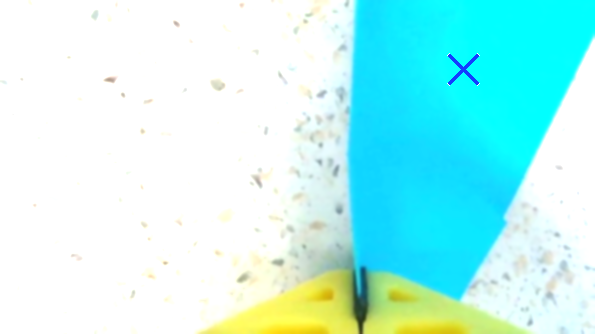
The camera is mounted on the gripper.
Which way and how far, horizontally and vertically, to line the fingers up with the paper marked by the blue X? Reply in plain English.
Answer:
Needs 28 mm right and 29 mm up to point at the paper marked by the blue X.
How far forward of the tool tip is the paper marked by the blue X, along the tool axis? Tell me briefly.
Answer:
53 mm along the approach axis.
